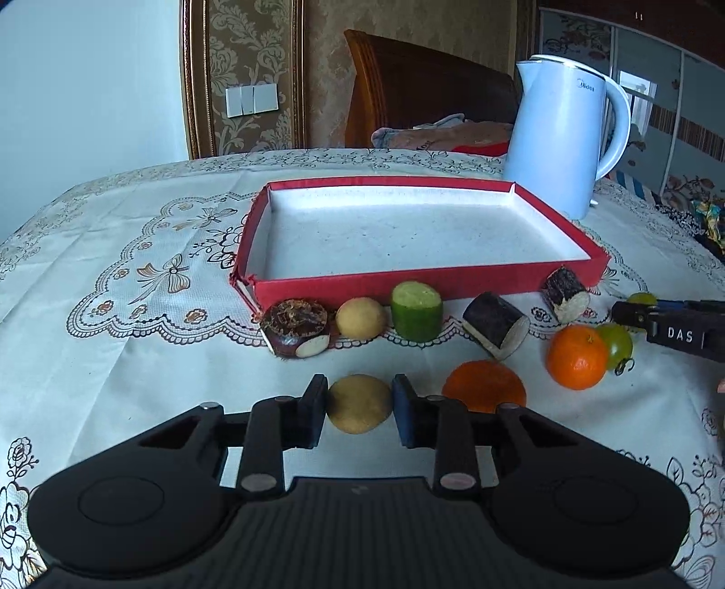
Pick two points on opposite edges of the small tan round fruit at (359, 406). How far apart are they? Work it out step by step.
Physical span ≈ 2.5 cm
Edges: (359, 374), (359, 433)
Span in the image = 433 - 374 = 59 px
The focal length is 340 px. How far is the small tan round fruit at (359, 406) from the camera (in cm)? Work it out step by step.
Depth = focal length × physical span / span in the image = 340 × 2.5 / 59 = 14.4 cm
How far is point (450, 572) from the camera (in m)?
0.037
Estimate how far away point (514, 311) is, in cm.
19.5
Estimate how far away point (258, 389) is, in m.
0.184
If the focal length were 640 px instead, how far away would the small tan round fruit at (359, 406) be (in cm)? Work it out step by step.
Depth = focal length × physical span / span in the image = 640 × 2.5 / 59 = 27.1 cm
